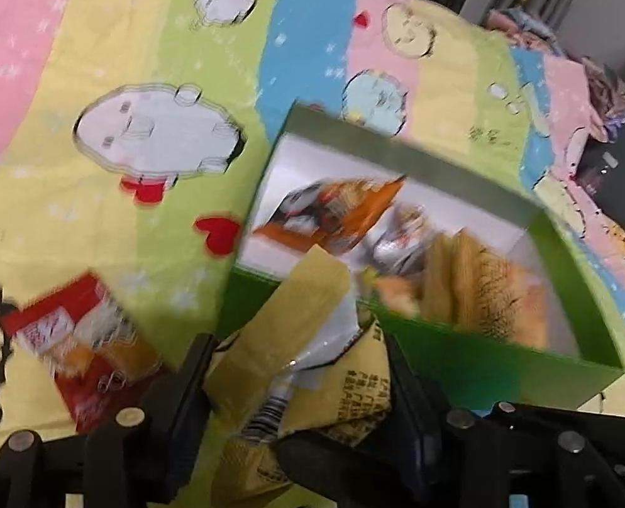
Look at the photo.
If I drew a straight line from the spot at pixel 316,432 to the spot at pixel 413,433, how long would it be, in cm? 2.9
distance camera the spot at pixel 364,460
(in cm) 8.6
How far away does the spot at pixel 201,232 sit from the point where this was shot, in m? 0.258
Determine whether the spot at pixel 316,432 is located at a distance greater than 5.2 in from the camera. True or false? False
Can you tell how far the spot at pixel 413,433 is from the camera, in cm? 7.5
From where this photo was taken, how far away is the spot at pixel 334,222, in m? 0.230
